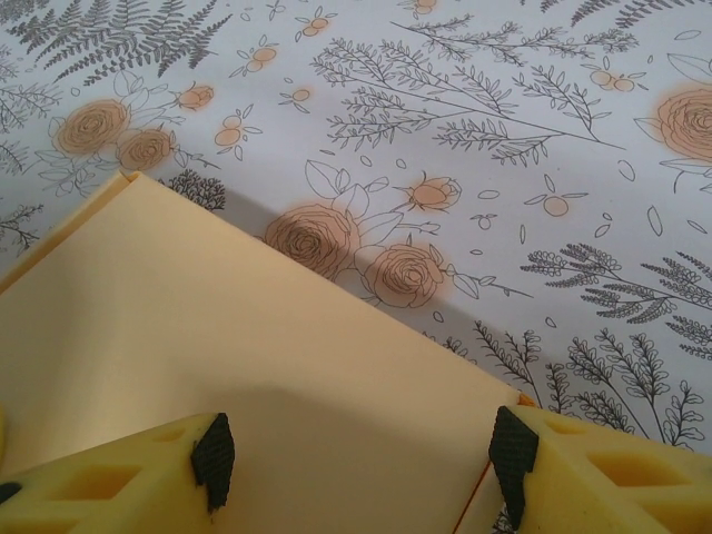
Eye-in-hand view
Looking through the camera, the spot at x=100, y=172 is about 21.1 cm away.
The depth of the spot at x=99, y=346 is 11.2 cm.
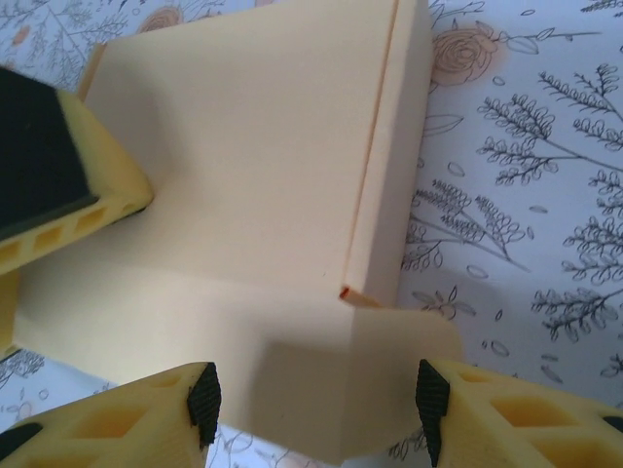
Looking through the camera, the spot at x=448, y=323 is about 11.7 cm away.
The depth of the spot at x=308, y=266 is 10.0 cm.
